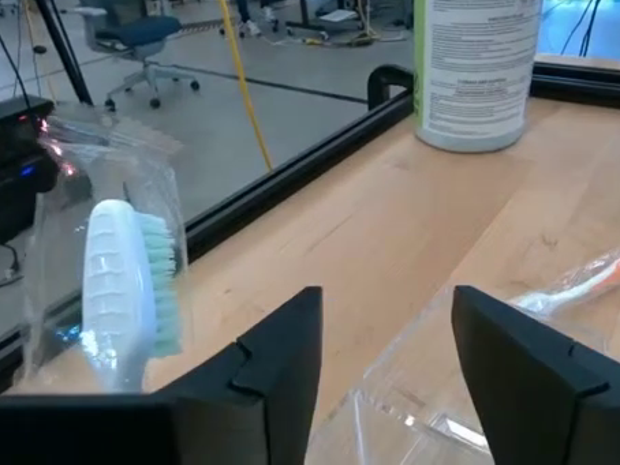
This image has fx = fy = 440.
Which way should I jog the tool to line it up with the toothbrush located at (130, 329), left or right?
Left.
